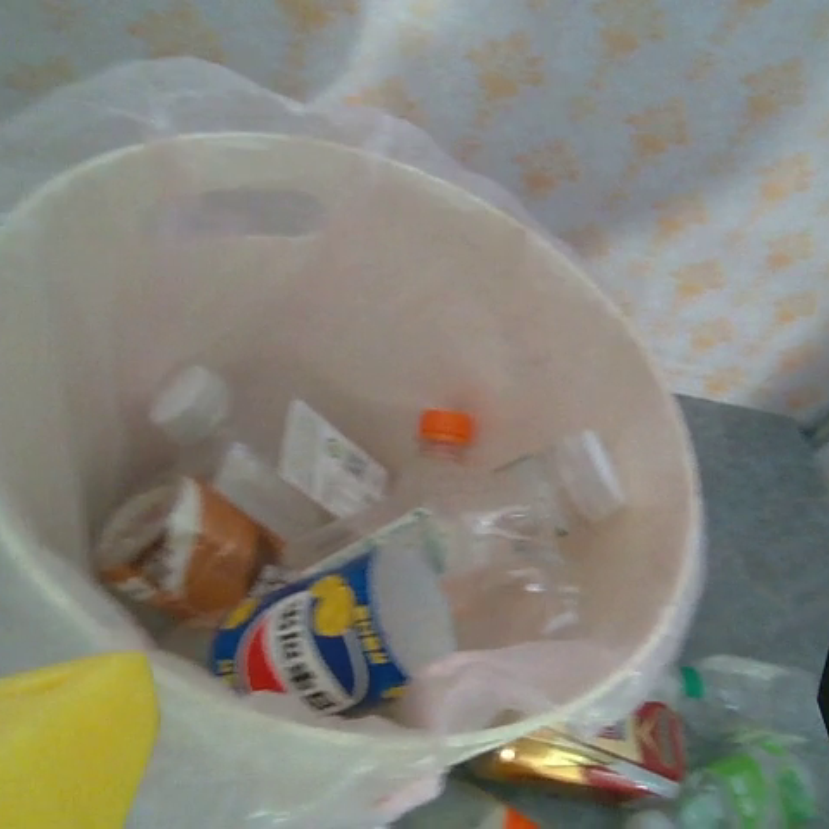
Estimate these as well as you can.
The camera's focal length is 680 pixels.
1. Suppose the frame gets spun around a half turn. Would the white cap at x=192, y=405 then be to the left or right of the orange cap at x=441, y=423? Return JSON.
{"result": "right"}
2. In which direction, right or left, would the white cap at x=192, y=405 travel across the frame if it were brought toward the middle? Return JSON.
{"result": "right"}
